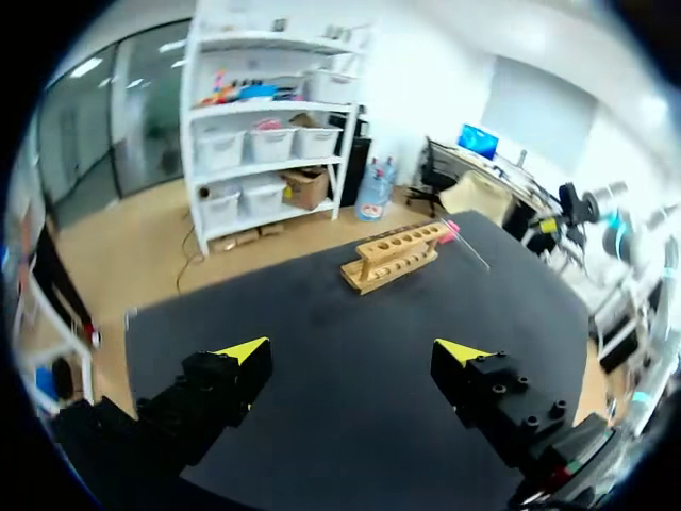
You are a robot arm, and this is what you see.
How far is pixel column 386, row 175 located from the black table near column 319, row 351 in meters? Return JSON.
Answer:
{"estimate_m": 2.28}
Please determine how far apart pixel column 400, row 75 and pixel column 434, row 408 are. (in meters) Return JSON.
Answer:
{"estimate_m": 2.63}
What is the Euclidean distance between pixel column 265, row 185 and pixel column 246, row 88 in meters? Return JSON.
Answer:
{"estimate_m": 0.72}
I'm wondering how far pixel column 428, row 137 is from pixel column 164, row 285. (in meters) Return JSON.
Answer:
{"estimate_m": 2.68}
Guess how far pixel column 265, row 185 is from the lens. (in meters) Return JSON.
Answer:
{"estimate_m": 1.46}
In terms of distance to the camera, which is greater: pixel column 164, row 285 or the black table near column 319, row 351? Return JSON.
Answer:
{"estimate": "pixel column 164, row 285"}
